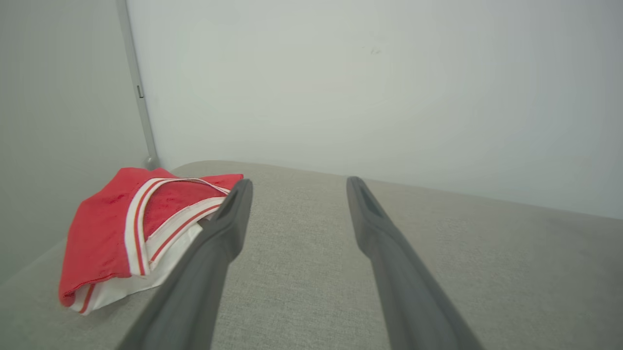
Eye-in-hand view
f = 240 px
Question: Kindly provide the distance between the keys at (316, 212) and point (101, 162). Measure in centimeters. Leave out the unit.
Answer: Keys not visible

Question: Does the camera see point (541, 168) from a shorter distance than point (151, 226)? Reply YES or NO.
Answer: NO

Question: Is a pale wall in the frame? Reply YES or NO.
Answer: YES

